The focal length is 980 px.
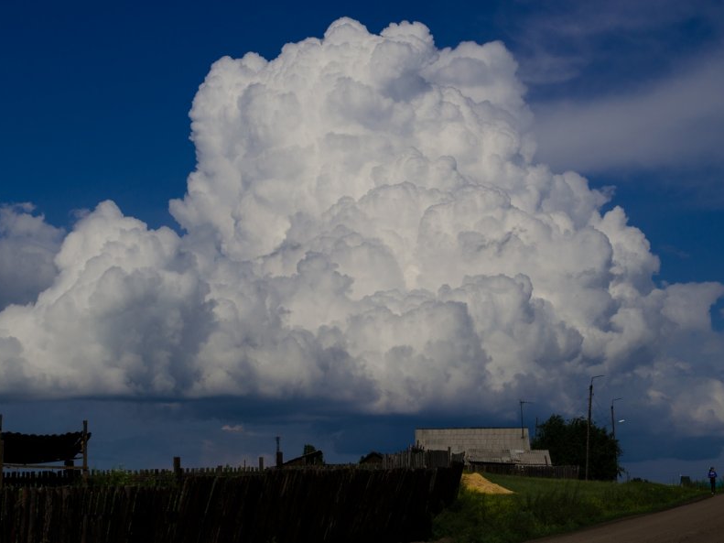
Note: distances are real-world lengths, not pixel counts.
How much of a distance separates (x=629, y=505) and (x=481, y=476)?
15862 mm

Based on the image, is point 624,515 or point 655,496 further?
point 655,496

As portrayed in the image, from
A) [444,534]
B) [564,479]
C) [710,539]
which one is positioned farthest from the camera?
[564,479]

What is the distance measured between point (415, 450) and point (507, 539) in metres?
6.11

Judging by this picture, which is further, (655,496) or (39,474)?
(655,496)

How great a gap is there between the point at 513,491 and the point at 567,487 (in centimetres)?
692

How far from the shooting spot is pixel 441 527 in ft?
92.8

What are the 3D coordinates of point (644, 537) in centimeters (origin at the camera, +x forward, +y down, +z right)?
(2413, 655, 695)

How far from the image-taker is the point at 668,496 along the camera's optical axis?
45.8 meters

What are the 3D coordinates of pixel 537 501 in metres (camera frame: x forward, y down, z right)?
(32.80, 7.69, 5.88)

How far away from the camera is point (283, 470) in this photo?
21.5 metres

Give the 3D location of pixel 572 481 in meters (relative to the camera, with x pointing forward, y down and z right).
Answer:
(59.89, 12.81, 12.85)

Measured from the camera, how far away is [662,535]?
963 inches

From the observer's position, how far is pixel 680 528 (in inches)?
1030

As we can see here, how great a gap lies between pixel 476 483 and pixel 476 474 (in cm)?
505

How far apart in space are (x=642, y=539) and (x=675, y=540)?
1.04 meters

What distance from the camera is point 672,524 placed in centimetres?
2827

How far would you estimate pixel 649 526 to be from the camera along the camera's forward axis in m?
28.1

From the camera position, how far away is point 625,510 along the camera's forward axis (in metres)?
37.1

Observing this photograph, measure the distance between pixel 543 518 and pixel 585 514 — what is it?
306cm

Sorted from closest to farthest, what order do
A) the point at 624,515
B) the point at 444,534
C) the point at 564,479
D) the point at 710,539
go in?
1. the point at 710,539
2. the point at 444,534
3. the point at 624,515
4. the point at 564,479

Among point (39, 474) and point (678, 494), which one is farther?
point (678, 494)

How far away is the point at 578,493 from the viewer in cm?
4336
